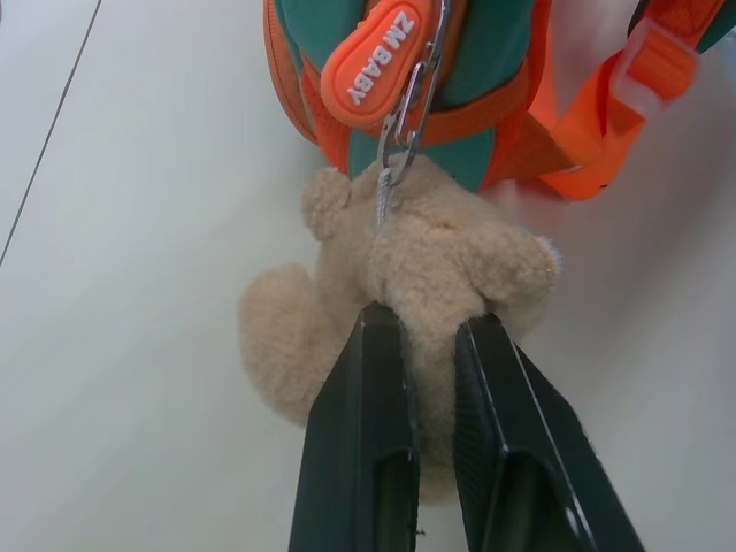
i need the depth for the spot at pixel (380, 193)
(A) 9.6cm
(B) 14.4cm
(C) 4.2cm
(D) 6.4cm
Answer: A
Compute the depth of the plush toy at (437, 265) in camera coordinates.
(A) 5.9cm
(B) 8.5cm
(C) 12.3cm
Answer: B
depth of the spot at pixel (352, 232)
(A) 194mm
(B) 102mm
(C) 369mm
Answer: B
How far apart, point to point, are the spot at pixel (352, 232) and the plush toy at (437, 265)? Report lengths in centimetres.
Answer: 2.5cm
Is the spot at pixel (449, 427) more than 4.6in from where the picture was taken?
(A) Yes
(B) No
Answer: B
